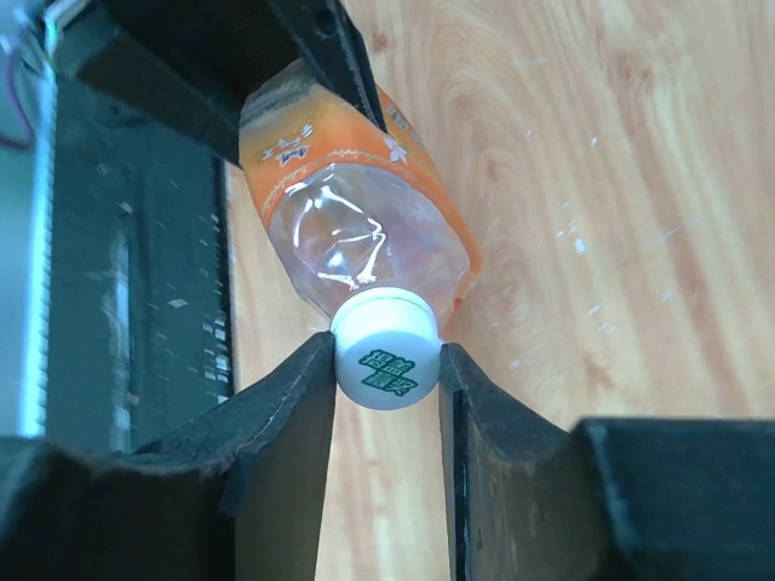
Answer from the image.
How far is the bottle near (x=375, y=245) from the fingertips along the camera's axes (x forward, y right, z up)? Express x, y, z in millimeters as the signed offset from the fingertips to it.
(4, -3, 31)
